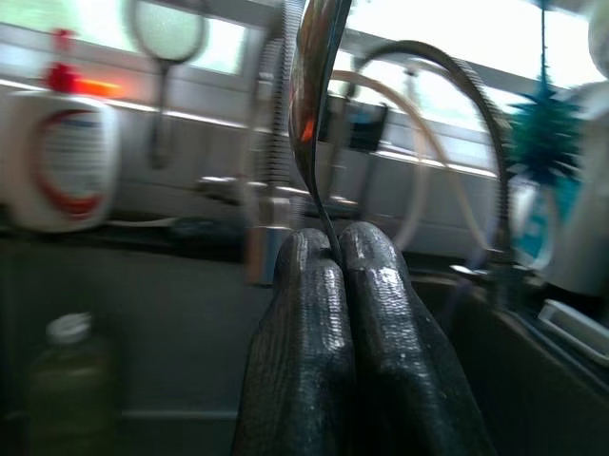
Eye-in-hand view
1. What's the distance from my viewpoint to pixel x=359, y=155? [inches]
17.8 inches
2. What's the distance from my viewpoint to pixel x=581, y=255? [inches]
16.2 inches
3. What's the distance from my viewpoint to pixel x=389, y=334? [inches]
2.4 inches
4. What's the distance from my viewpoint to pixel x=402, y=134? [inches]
18.4 inches
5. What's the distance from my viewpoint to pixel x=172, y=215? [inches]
17.3 inches
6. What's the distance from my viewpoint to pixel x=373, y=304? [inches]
2.6 inches
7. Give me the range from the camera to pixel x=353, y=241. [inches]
3.2 inches
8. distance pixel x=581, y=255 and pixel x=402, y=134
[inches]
9.4 inches
